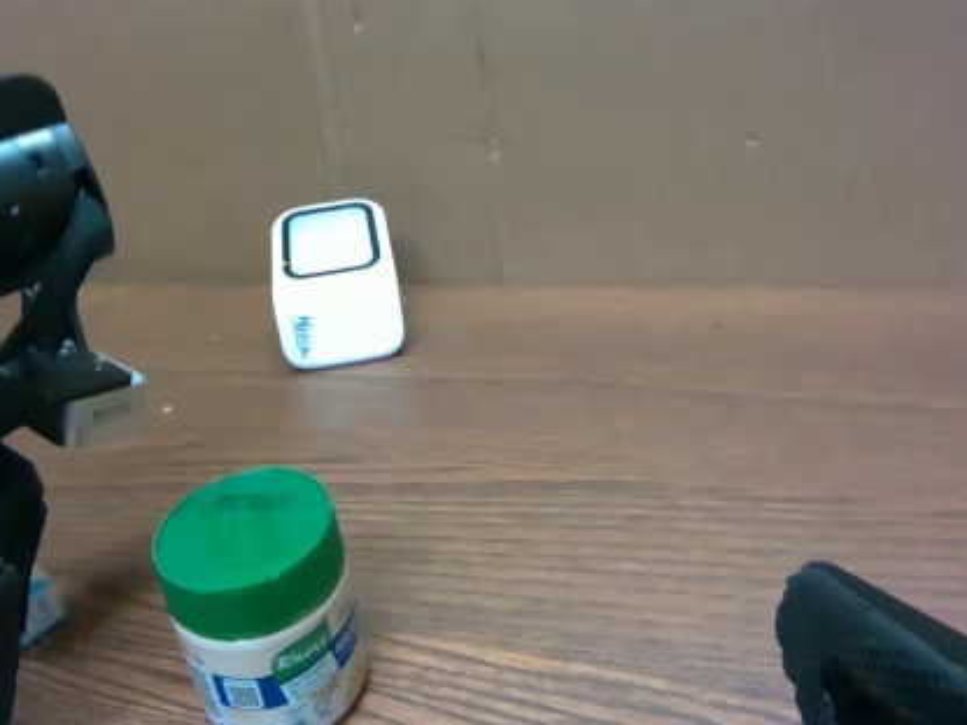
the small code at pixel (245,698) side relative to gripper (left/right) ... Left
fingertip-to-container at pixel (250,546) lateral offset ... Left 6.0 centimeters
Wrist-cam up/down from the gripper axis toward the small code at pixel (245,698) ... Down
